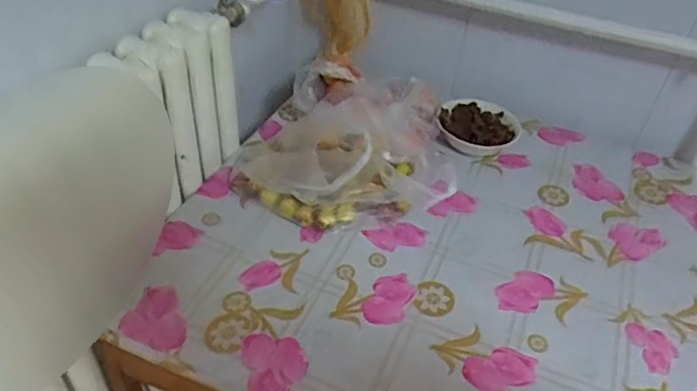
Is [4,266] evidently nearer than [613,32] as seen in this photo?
Yes

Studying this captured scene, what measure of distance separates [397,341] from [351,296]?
98 millimetres

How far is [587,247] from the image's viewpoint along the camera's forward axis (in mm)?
922

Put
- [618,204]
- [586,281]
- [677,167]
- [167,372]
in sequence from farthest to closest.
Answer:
[677,167]
[618,204]
[586,281]
[167,372]

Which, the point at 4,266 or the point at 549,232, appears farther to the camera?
the point at 549,232

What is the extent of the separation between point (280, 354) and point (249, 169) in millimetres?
310

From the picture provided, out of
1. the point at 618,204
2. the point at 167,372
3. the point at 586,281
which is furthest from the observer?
the point at 618,204

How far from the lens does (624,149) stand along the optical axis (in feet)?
3.725

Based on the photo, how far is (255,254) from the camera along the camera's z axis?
0.882 meters

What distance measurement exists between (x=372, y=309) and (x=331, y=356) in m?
0.097

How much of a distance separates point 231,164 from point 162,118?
199 millimetres

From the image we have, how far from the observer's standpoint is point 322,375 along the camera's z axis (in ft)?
2.374

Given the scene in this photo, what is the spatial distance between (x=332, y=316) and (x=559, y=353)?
12.04 inches

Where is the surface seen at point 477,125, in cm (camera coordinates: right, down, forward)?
(23.8, -12.9, 107.2)

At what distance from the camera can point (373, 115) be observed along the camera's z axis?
91.9cm

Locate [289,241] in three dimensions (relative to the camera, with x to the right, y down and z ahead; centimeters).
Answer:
(-9.1, 7.2, 89.3)

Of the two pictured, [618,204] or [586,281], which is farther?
[618,204]

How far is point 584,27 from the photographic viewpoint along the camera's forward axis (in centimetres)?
105.5

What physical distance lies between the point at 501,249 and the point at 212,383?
0.472 metres

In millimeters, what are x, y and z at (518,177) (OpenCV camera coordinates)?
(305, -32, 1042)

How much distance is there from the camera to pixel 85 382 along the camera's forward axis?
0.896 metres

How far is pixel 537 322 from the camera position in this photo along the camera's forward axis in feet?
2.649

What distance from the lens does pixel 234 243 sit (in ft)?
2.936
